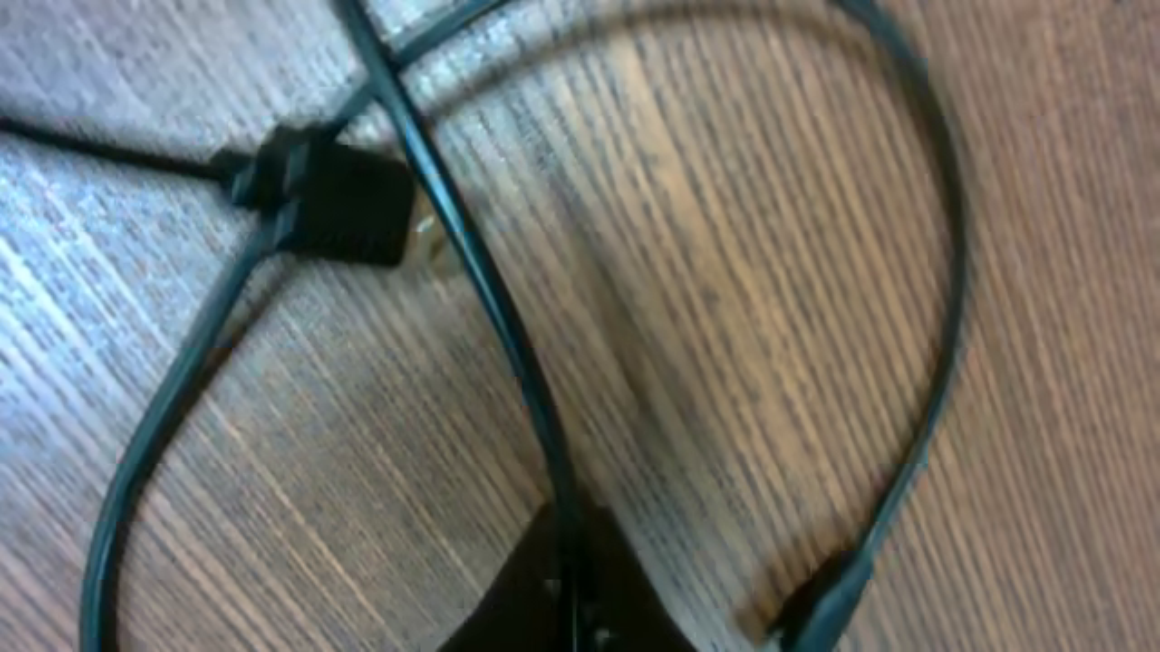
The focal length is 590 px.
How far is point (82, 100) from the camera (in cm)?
8.1
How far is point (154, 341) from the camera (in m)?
0.087
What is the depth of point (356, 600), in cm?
9.8
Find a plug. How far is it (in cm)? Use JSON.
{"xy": [811, 623], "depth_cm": 10.7}
